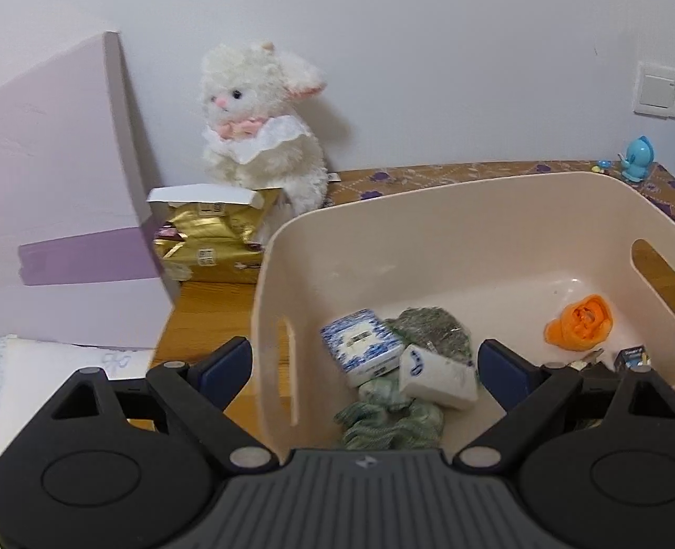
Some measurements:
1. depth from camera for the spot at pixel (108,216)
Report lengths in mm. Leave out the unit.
531
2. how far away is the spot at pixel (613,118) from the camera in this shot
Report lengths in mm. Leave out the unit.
475
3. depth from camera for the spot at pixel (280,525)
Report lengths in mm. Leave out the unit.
47
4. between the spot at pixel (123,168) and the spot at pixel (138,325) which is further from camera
spot at pixel (138,325)
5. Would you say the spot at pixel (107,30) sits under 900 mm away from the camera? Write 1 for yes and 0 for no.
1
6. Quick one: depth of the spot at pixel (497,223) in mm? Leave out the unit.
305
